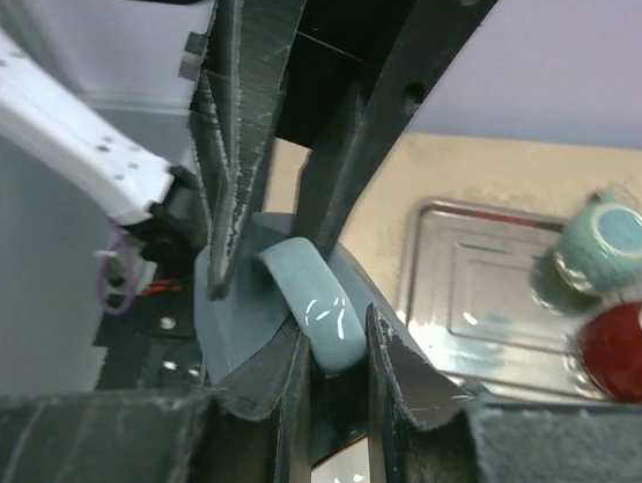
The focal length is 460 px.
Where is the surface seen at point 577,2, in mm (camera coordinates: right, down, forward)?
(316, -294, 550)

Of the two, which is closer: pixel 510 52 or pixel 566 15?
pixel 566 15

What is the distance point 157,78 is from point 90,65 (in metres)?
0.10

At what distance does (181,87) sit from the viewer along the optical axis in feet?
2.37

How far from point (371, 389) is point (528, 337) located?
495 mm

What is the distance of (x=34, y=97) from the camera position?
0.38m

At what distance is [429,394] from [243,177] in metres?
0.09

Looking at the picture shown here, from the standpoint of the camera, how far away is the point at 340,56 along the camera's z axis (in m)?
0.15

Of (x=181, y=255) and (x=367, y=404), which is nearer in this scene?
(x=367, y=404)

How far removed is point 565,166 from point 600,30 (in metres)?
0.19

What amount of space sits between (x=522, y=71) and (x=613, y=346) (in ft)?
1.29

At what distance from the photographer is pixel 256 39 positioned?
0.13 m

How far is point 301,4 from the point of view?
0.412 ft

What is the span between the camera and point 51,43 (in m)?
0.68

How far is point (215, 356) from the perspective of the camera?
17.1 cm

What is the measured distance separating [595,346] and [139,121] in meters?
0.70

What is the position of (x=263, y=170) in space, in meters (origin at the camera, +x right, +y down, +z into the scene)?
(-0.017, -0.021, 0.140)

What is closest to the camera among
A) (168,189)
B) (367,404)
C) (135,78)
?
(367,404)

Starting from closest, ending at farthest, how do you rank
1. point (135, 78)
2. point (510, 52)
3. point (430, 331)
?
point (430, 331), point (510, 52), point (135, 78)

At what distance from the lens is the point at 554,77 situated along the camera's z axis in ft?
2.09

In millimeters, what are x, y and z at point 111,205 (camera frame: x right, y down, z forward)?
(-198, -34, 443)

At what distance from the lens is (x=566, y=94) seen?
0.66 m

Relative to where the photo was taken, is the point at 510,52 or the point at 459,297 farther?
the point at 510,52
